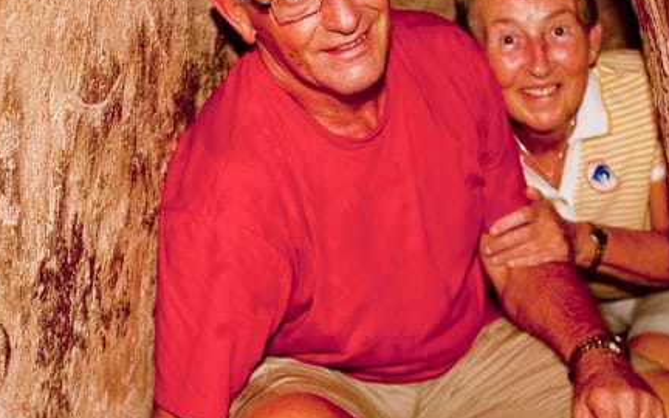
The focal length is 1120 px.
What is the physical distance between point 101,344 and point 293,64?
754mm

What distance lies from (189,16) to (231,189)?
1.77 feet

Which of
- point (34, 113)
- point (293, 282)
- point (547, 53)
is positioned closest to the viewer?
point (34, 113)

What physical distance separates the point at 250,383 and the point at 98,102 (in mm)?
754

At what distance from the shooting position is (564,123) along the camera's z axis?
3.08m

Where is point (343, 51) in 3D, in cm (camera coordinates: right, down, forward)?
(2, -35, 247)

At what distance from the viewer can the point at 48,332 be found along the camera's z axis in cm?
221

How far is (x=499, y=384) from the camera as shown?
2.87 meters

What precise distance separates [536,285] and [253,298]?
2.73 feet

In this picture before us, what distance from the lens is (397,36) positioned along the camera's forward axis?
9.37ft

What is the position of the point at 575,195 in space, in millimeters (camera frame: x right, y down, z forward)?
(676, -37, 3126)

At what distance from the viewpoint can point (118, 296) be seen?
98.6 inches

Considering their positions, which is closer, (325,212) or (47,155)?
(47,155)

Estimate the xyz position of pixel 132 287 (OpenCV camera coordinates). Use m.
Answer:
(-0.46, 0.18, 2.57)

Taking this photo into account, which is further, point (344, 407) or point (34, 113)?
point (344, 407)

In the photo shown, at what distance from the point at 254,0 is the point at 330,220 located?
53cm

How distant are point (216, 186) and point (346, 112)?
1.25ft

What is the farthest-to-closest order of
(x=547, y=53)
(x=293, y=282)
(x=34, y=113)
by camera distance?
(x=547, y=53), (x=293, y=282), (x=34, y=113)

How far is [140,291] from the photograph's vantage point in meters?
2.61

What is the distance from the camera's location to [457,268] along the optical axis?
2.80m

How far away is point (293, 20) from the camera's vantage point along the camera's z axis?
96.9 inches

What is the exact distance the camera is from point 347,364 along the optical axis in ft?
9.08

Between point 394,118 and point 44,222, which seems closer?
point 44,222
